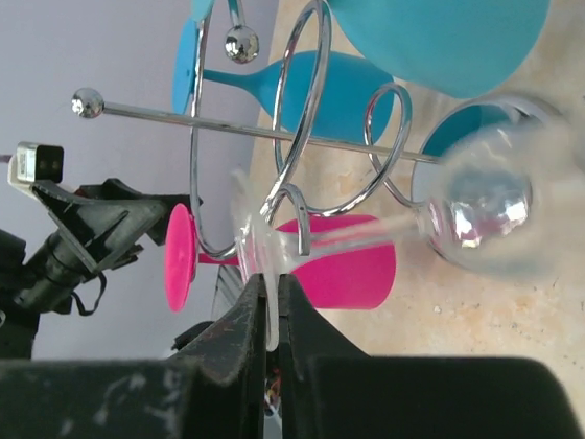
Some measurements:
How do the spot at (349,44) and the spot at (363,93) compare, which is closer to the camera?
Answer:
spot at (363,93)
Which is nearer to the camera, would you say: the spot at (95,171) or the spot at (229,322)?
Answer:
spot at (229,322)
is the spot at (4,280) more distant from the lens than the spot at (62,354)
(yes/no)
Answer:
no
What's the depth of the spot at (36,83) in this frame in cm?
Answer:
66.7
